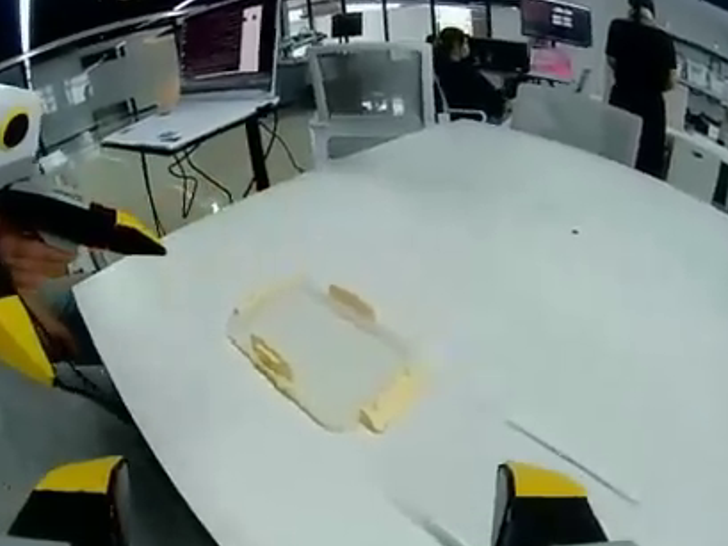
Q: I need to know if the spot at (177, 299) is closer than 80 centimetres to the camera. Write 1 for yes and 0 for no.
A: 1
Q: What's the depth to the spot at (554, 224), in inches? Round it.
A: Approximately 22 inches.
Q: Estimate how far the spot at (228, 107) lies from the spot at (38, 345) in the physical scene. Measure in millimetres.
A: Around 686 millimetres.
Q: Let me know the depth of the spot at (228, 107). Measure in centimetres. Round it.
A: It's about 68 centimetres away.
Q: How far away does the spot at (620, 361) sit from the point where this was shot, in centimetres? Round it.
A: Maybe 32 centimetres.
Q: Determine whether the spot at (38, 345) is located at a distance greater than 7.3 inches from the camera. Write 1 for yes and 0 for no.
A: 0
